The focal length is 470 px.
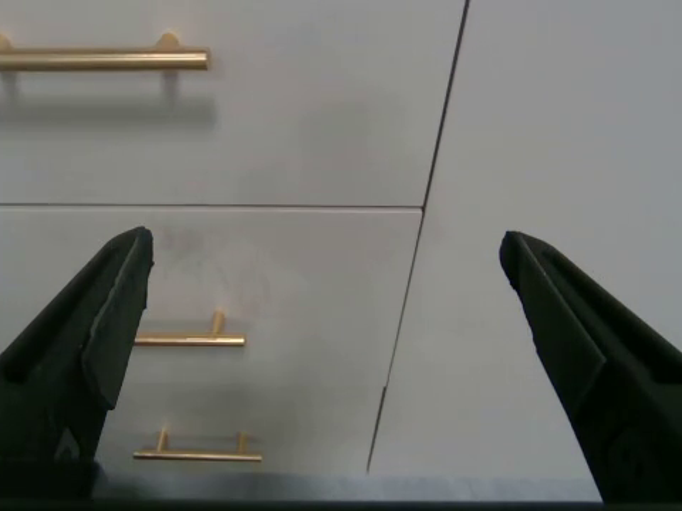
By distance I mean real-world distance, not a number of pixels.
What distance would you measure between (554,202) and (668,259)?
0.128m

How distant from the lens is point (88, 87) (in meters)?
0.241

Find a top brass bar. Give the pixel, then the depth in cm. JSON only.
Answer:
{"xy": [61, 60], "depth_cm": 21.0}

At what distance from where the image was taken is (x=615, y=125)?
290 mm

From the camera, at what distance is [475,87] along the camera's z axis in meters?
0.263

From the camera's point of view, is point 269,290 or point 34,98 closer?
point 34,98

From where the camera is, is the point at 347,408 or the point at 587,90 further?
the point at 347,408

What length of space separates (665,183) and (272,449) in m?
0.522

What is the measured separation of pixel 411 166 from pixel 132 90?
0.171 meters

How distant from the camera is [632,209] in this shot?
343 mm

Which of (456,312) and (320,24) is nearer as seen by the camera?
(320,24)

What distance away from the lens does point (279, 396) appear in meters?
0.509

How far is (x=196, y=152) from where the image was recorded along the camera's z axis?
277 millimetres

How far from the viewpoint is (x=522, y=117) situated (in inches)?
11.00

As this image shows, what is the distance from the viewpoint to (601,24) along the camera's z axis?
0.801ft

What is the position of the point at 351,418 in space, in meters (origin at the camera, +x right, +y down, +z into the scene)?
(0.011, 0.195, 0.561)

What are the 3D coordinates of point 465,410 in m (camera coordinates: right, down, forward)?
(0.144, 0.183, 0.561)

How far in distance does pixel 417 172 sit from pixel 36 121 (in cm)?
23.1
